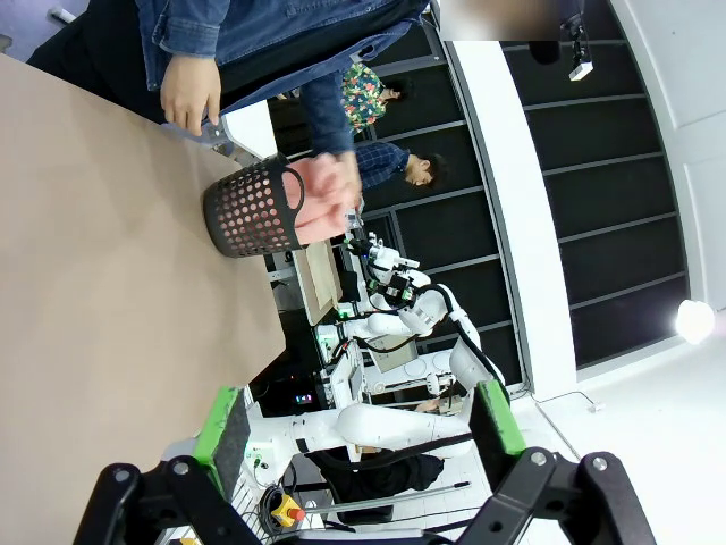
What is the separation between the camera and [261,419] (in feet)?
3.648

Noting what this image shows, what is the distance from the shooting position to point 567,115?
428.9cm

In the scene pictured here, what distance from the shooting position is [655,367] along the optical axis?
4.081 m

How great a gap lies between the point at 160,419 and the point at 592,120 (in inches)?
209.11

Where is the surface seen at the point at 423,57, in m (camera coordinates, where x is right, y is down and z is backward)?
(0.765, -2.752, -4.575)

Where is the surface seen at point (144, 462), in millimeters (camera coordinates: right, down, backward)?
(-308, 260, -487)

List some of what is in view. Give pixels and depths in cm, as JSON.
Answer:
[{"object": "basket", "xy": [244, 209], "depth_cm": 85.5}]

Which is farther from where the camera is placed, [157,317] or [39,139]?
[157,317]

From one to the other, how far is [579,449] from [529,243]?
93.40 inches

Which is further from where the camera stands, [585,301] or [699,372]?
[585,301]

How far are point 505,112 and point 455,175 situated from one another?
993 mm

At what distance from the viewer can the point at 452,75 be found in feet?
15.221

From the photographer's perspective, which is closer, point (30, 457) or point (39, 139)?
point (30, 457)

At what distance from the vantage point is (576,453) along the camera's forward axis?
3.248 m

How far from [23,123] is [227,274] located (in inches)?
24.58

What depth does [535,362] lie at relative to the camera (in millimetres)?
4673

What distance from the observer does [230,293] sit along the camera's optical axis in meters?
0.945

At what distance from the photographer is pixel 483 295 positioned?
16.166 feet
